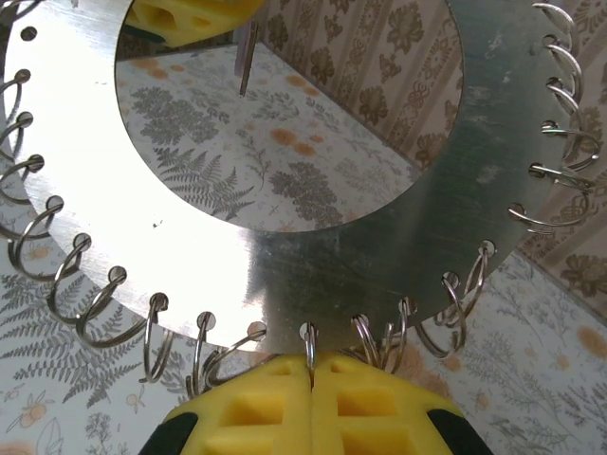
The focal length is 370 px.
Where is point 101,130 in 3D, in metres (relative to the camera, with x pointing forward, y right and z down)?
(0.087, -0.048, -0.023)

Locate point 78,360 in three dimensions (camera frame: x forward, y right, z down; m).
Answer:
(0.314, -0.195, 0.114)

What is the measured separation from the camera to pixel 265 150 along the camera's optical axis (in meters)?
0.549

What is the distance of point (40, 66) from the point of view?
0.288 feet

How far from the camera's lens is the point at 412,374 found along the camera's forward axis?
14.77 inches

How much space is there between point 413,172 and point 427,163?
4.7 centimetres

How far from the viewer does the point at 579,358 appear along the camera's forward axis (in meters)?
0.436

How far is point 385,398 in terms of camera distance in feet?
0.228

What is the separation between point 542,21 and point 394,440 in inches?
3.97

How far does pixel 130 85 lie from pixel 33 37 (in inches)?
21.99

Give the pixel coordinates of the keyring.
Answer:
(379, 255)

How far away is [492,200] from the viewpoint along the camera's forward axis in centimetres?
8.7

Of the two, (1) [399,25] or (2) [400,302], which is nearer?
(2) [400,302]

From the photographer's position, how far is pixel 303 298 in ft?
0.276

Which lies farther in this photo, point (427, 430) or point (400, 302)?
point (400, 302)

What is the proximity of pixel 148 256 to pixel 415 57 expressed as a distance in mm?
595

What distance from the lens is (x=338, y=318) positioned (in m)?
0.084

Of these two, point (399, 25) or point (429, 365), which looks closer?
point (429, 365)
